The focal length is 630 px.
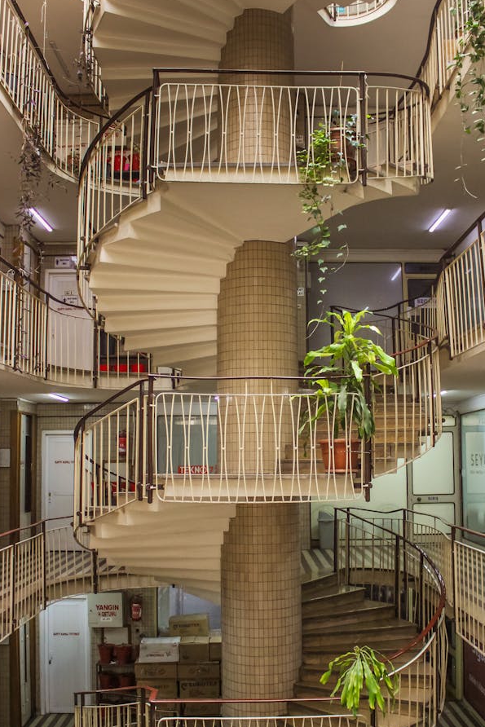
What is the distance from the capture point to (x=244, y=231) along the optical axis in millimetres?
5928

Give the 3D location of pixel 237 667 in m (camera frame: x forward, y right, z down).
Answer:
(5.91, -0.05, 2.94)

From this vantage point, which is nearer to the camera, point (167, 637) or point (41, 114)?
point (41, 114)

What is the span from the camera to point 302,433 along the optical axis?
19.3 feet

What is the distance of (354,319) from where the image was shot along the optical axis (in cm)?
502

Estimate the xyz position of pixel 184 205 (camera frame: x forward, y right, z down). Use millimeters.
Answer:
(5319, -479, -1305)

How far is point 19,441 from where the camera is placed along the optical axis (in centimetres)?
889

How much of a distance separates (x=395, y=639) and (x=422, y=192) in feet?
17.7

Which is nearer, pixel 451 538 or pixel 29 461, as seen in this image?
pixel 451 538

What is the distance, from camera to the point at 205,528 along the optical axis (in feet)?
18.8

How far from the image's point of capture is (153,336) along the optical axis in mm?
6296

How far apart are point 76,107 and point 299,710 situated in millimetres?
7703

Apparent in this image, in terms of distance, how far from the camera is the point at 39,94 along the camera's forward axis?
278 inches

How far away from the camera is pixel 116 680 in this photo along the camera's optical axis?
856 centimetres

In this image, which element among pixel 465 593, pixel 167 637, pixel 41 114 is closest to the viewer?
pixel 465 593

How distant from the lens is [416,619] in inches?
296

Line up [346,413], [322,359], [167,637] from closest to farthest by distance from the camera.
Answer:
[346,413]
[167,637]
[322,359]

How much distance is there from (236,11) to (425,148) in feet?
7.20

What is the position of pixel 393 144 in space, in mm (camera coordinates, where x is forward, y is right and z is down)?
(7735, 1830, -2644)

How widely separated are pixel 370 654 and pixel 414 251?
23.5 feet

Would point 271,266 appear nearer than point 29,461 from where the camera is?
Yes

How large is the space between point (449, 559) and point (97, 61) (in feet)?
19.5

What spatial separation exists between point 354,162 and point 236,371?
85.4 inches
